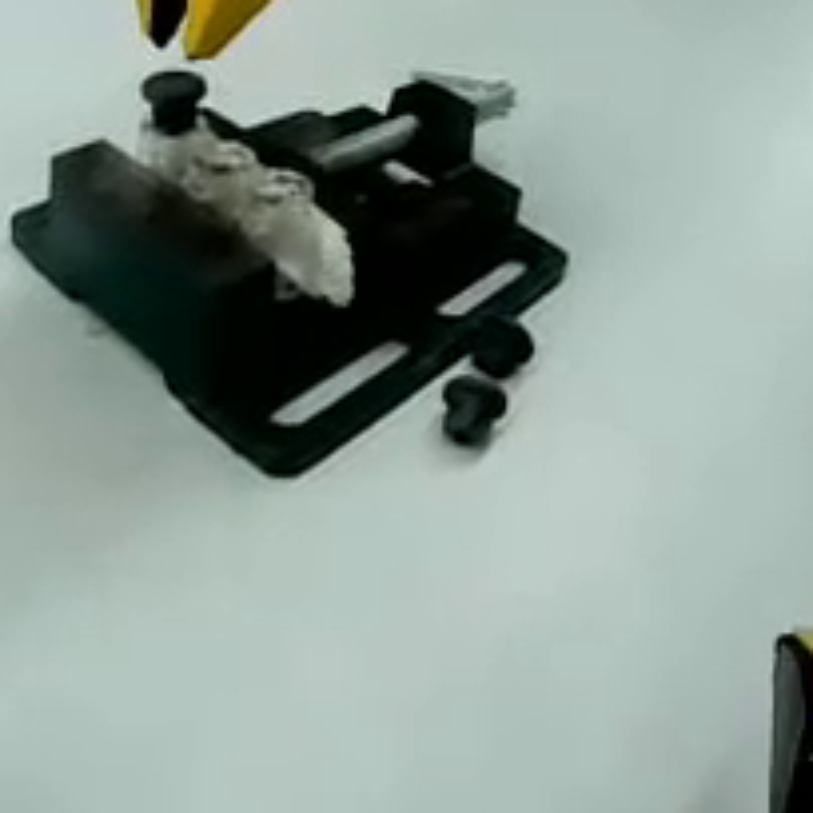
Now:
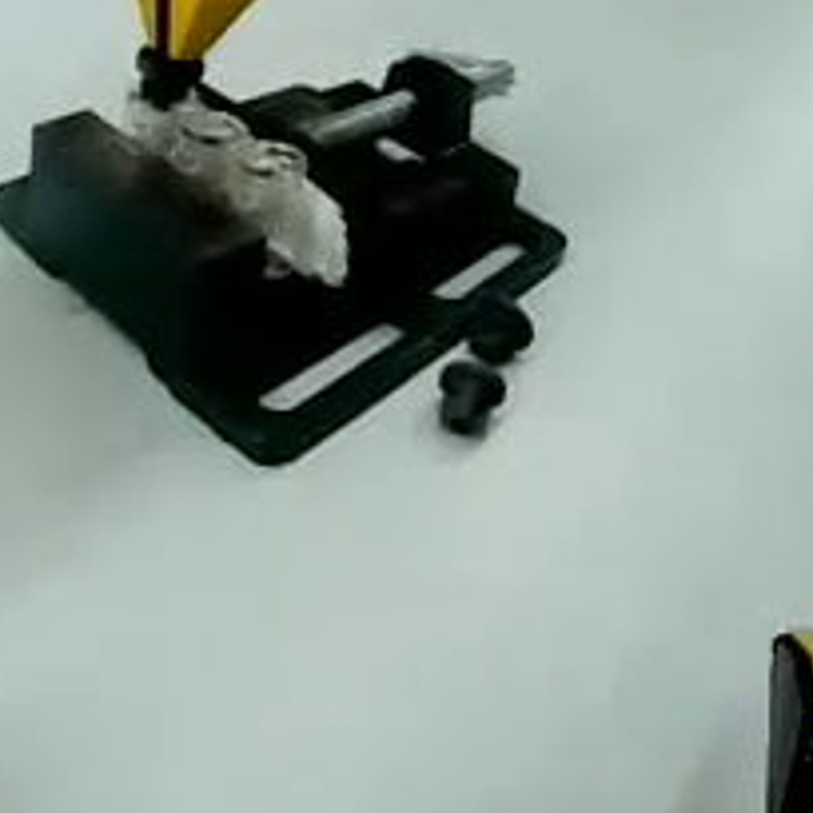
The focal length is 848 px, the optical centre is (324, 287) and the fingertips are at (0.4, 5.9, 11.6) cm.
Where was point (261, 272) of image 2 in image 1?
[271, 295]
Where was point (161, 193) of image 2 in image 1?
[174, 219]
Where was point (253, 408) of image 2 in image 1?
[265, 424]
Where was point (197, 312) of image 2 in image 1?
[210, 333]
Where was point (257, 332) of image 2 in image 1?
[267, 350]
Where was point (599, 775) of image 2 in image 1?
[604, 776]
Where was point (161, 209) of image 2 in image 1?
[175, 235]
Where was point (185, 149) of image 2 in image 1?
[197, 177]
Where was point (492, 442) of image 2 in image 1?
[494, 453]
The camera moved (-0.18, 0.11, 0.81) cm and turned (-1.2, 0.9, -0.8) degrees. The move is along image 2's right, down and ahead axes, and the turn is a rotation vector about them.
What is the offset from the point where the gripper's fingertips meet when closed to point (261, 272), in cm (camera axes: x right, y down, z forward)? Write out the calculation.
Match in image 1: (271, 295)
Lens distortion: small
Corrected for the turn = (271, 295) rotated by (1.2, -0.9, 0.8) degrees = (258, 276)
Shift in y = 276 - 272 = 4 px, too small to triangulate
Depth: about 20.5 cm
Right of the camera = (x - centre x) * depth / focal length = (261 - 324) * 20.5 / 848 = -1.5 cm
Down from the camera = (y - centre y) * depth / focal length = (272 - 287) * 20.5 / 848 = -0.4 cm
From the fingertips = (right, down, depth) - fingertips = (-1.5, -0.4, 20.5) - (0.4, 5.9, 11.6) = (-1.9, -6.3, 8.9) cm
Is that point where the fingertips would close? no
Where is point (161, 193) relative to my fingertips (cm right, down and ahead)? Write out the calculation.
Match in image 1: (174, 219)
Lens distortion: small
Corrected for the turn = (174, 219) rotated by (1.2, -0.9, 0.8) degrees = (161, 199)
Shift in y = 199 - 193 = 6 px, too small to triangulate
Depth: about 20.9 cm
Right of the camera = (x - centre x) * depth / focal length = (161 - 324) * 20.9 / 848 = -4.0 cm
Down from the camera = (y - centre y) * depth / focal length = (193 - 287) * 20.9 / 848 = -2.3 cm
From the fingertips = (right, down, depth) - fingertips = (-4.0, -2.3, 20.9) - (0.4, 5.9, 11.6) = (-4.4, -8.2, 9.3) cm
Is that point where the fingertips would close? no
